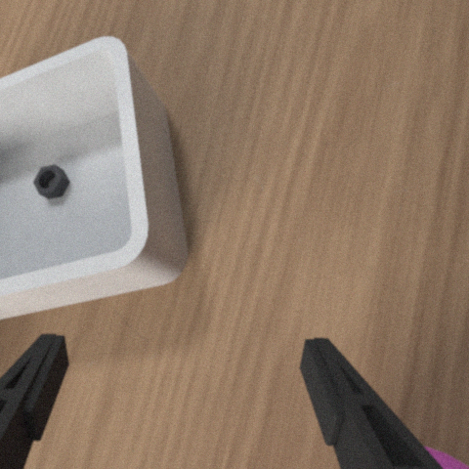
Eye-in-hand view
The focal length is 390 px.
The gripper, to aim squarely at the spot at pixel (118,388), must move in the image down.
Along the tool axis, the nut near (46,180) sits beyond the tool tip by 10.0 cm.
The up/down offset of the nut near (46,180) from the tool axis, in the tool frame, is 0.7 cm up.
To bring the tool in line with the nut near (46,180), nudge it left.
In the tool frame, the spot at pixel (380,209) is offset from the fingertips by 6.6 cm to the right, 1.2 cm up and 5.5 cm forward.
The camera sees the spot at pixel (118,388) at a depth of 14.4 cm.
